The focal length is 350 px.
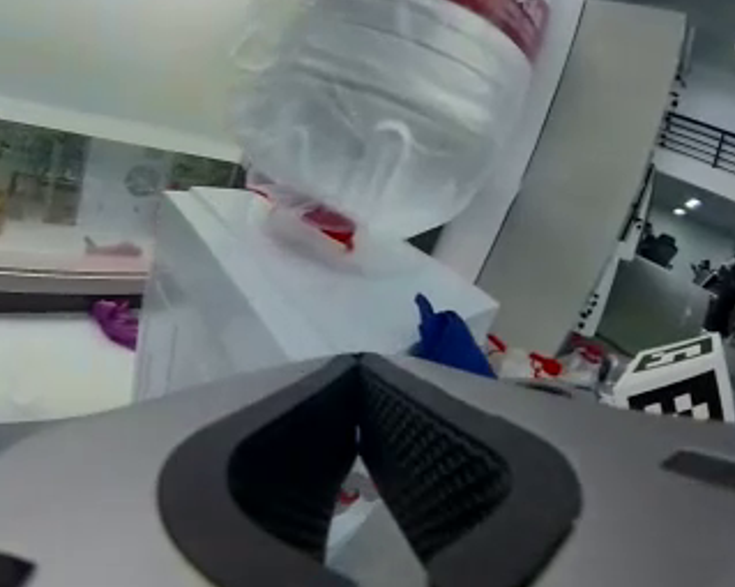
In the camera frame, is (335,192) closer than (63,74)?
Yes

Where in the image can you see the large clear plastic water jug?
(415, 37)

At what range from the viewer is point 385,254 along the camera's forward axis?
306mm

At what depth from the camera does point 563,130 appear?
1.12 metres

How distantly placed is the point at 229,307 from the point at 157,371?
20.7 centimetres

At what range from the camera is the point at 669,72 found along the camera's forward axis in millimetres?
827

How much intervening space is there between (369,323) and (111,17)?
2.443 feet

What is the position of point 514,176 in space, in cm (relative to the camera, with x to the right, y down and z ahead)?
(59.5, -44.3, 126.9)

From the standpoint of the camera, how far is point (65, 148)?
28.50 inches

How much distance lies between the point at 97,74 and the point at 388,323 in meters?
0.73

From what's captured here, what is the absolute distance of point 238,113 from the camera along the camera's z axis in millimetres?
212

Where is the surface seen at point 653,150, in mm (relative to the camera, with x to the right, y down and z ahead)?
(1028, -437, 965)

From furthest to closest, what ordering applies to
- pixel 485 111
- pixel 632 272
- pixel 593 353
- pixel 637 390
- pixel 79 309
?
pixel 632 272, pixel 593 353, pixel 79 309, pixel 485 111, pixel 637 390

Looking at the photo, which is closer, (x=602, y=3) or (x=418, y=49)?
(x=418, y=49)

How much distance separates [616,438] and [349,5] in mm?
243

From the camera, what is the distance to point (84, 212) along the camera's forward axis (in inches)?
34.51

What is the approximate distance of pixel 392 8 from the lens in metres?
0.17

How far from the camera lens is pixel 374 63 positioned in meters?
0.18
